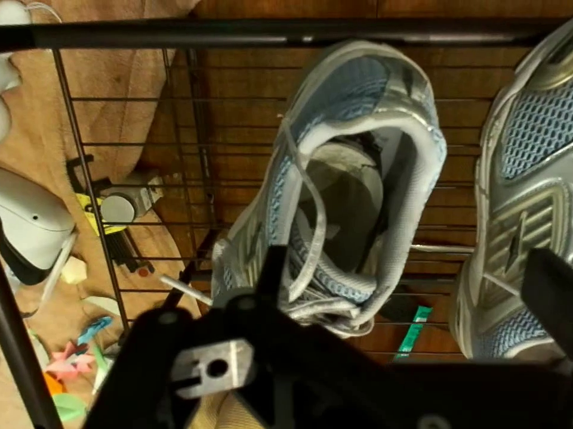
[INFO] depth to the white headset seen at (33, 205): 628 millimeters.
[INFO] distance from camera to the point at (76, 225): 691 millimeters.
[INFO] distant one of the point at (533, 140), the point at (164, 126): The point at (164, 126).
